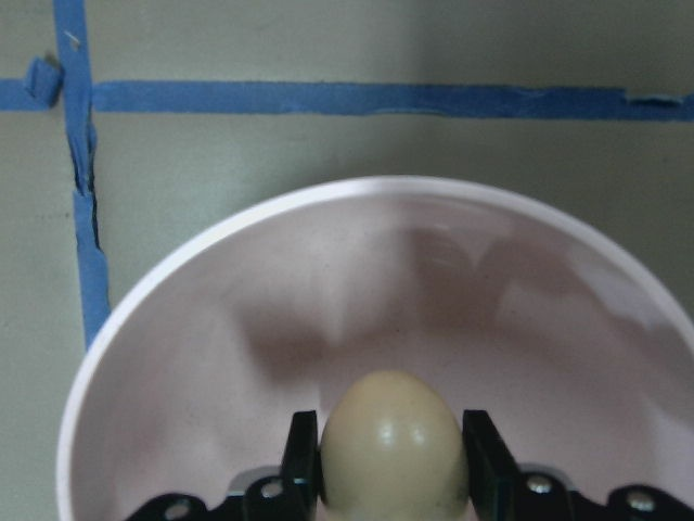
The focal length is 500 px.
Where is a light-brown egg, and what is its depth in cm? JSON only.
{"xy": [393, 440], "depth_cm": 13.3}
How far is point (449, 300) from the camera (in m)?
0.170
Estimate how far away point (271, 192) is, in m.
0.169
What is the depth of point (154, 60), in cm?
16.0
